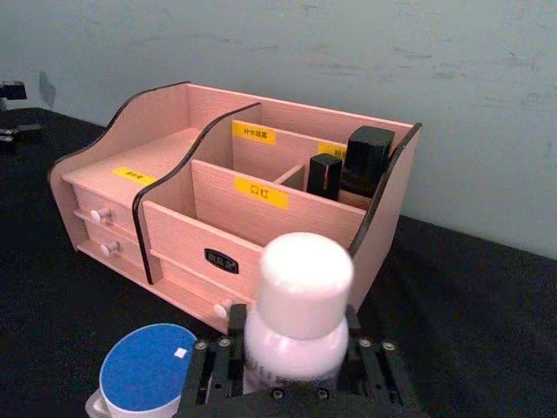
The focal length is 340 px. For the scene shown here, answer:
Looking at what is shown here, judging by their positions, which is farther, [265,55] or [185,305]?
[265,55]

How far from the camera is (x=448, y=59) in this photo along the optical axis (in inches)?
13.53

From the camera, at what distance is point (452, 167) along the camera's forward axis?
387 mm

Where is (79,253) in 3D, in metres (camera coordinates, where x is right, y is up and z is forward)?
(-0.202, -0.046, 0.349)

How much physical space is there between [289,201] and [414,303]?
0.494 feet

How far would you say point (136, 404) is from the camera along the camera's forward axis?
16.9cm

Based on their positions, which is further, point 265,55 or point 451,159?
point 265,55

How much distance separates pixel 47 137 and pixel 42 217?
302 mm

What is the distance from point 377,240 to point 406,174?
0.229 feet

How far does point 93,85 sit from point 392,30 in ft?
1.820

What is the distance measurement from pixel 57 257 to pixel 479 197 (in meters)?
0.459

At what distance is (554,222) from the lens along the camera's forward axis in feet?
1.180

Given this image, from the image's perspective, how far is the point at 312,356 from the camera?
0.395 feet

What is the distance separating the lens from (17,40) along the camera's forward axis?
0.705m

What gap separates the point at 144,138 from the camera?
38.2cm

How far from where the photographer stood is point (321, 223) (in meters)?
0.253

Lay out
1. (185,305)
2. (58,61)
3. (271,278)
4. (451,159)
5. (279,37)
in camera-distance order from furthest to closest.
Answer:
(58,61)
(279,37)
(451,159)
(185,305)
(271,278)

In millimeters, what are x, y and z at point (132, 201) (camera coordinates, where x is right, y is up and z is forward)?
(-112, 6, 266)

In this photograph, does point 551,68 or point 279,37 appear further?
point 279,37

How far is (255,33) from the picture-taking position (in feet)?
1.429

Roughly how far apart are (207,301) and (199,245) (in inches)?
2.62

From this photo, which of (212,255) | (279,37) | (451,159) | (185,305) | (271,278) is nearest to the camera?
(271,278)

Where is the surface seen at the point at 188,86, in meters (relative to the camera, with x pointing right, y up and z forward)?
(-0.106, 0.148, 0.412)
